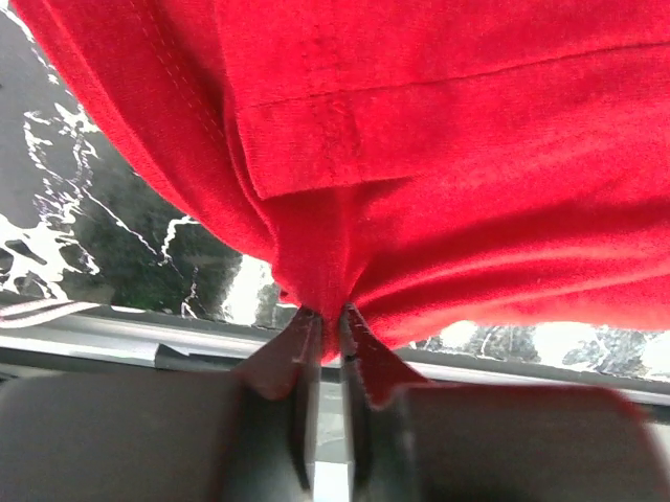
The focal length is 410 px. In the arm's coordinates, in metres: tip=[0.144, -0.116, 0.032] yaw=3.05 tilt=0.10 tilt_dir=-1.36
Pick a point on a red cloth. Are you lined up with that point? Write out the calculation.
Red cloth: pixel (441, 162)
Going straight down, the gripper lands at: (331, 307)
Gap right in the image ≈ 0.031 m
Gap up in the image ≈ 0.055 m
Image right, in the arm's axes = (cos(yaw), sin(yaw)) = (cos(3.05), sin(3.05)) = (-0.996, 0.091)
Image up, in the arm's axes = (-sin(yaw), cos(yaw)) = (-0.091, -0.996)
Move = gap right · image right + gap up · image up = 0.031 · (-0.996, 0.091) + 0.055 · (-0.091, -0.996) = (-0.036, -0.052) m
New position = tip + move = (0.144, -0.116) + (-0.036, -0.052) = (0.108, -0.168) m
Length of the move = √((-0.036)² + (-0.052)²) = 0.063 m
Lined up (within 0.02 m)? 0.063 ≥ 0.02, so no
